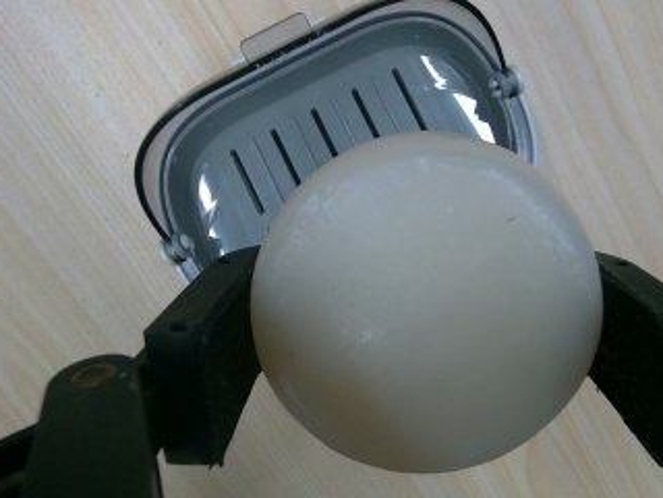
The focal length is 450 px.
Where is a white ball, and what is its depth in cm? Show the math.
Position in the image: (425, 291)
Endpoints: (304, 424), (545, 182)
Size in pixels = sqrt((545 - 304)^2 + (424 - 182)^2) = 342 px
True size: about 6.3 cm
Depth = focal length * true size / size in pixels = 450 * 6.3 / 342 = 8.3 cm
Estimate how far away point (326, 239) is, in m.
0.07
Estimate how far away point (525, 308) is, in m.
0.08
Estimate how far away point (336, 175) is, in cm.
7.6
